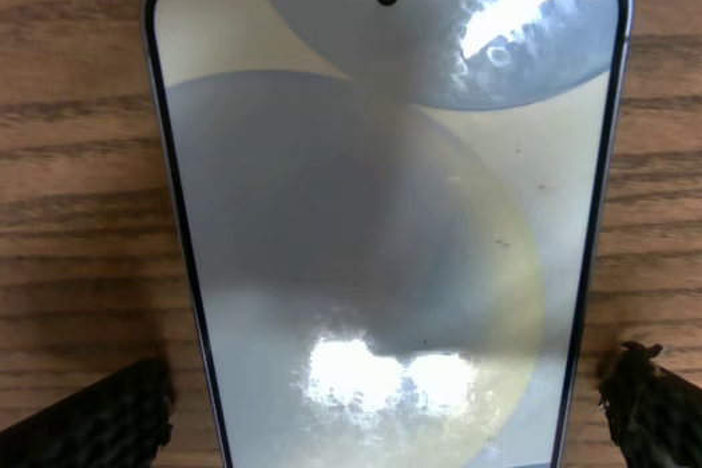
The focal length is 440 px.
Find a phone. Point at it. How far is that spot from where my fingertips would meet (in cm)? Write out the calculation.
Where the fingertips would meet: at (371, 382), depth ≈ 9.5 cm
Phone: at (388, 115), depth ≈ 7.3 cm
Forward = object depth − fingertip depth = 7.3 − 9.5 = -2.2 cm
Right of the fingertips ≈ 0.3 cm
Down from the fingertips ≈ -5.2 cm
Distance = √(forward² + right² + down²) = √((-2.2)² + 0.3² + (-5.2)²) = 5.7 cm
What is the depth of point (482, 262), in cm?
8.3
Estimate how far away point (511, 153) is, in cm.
7.6
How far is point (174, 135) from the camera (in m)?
0.075
